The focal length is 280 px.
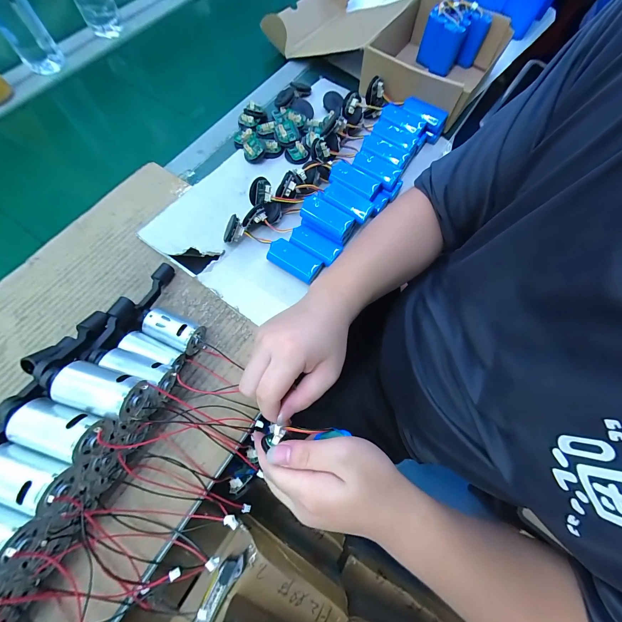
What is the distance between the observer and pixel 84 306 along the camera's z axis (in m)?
0.339

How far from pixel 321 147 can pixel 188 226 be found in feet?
0.741

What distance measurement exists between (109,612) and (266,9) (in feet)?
4.453

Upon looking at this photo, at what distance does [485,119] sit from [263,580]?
916 millimetres

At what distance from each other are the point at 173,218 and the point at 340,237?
0.232m

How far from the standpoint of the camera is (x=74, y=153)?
0.588 m

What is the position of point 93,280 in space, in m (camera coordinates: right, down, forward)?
(-0.276, -0.038, 0.351)

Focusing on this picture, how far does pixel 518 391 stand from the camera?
22.7 cm

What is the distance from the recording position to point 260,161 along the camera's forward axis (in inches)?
16.85

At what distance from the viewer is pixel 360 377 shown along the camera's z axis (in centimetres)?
45.7

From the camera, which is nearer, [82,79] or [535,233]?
[535,233]

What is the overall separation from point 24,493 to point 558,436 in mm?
375

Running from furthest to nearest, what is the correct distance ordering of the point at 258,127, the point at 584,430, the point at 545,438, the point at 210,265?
the point at 258,127 → the point at 210,265 → the point at 545,438 → the point at 584,430

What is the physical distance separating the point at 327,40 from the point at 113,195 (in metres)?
0.550

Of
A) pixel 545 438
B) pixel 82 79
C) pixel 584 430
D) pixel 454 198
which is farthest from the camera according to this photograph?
pixel 82 79

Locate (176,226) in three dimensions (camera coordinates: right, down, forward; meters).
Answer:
(-0.184, -0.115, 0.379)

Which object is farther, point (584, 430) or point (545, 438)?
point (545, 438)

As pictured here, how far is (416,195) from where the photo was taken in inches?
13.49

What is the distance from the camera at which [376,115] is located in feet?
1.529

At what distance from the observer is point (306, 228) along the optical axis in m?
0.372

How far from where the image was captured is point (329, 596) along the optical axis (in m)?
0.469

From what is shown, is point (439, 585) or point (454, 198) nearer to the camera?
point (439, 585)

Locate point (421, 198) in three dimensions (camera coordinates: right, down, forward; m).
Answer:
(0.133, -0.136, 0.334)
